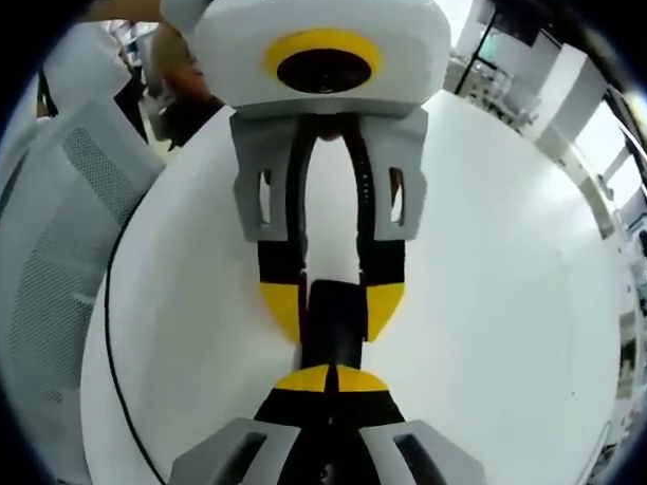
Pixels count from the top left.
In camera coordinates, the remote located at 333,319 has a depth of thirteen centimetres.
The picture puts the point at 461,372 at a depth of thirteen centimetres.
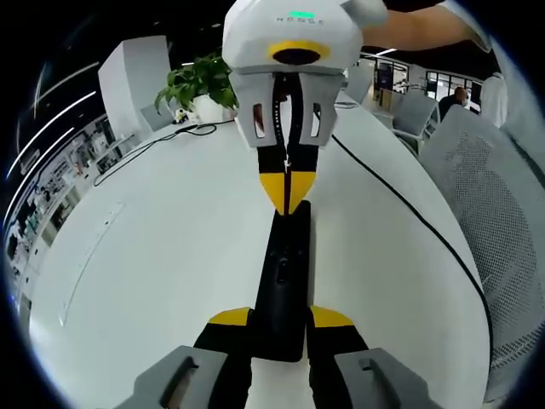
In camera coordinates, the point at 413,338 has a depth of nine centimetres.
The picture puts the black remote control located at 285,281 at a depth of fourteen centimetres.
